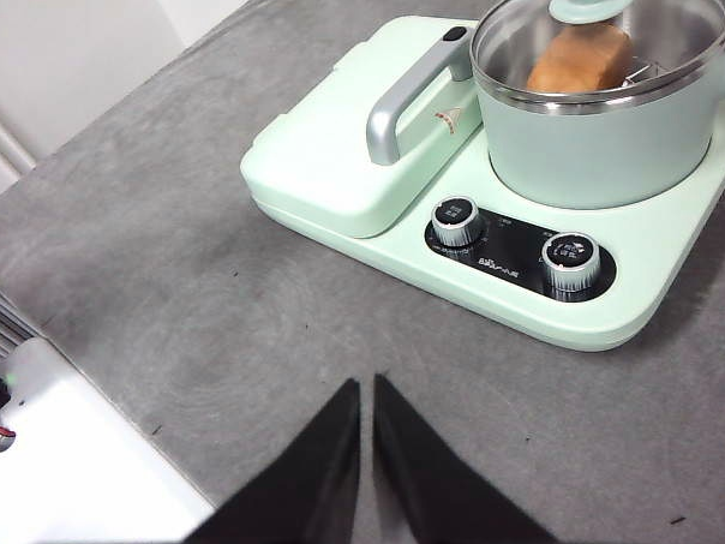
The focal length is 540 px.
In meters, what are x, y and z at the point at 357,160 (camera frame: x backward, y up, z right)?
(-0.432, 0.090, -0.004)

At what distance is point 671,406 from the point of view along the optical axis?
0.33 metres

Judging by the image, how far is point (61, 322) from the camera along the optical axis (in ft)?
1.83

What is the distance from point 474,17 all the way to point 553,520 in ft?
1.99

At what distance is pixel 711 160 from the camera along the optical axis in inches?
14.47

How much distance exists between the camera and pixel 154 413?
17.58 inches

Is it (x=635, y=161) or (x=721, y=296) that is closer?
(x=635, y=161)

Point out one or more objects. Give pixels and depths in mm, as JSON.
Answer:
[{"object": "potato", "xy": [581, 60], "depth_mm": 345}, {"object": "lid", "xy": [606, 29], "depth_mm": 348}, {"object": "steamer", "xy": [600, 148], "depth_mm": 331}]

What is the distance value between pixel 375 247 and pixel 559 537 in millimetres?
223

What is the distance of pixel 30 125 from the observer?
4.492 ft

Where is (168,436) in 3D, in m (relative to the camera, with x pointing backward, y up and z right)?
(-0.428, -0.129, -0.152)

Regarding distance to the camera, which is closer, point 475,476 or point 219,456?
point 475,476

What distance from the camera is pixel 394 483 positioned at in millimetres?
92

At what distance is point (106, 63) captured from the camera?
1.45 m

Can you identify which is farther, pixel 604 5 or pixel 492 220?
pixel 492 220

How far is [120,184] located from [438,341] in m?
0.50

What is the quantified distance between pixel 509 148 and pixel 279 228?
0.26 meters

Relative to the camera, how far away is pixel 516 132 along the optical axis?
1.161 feet
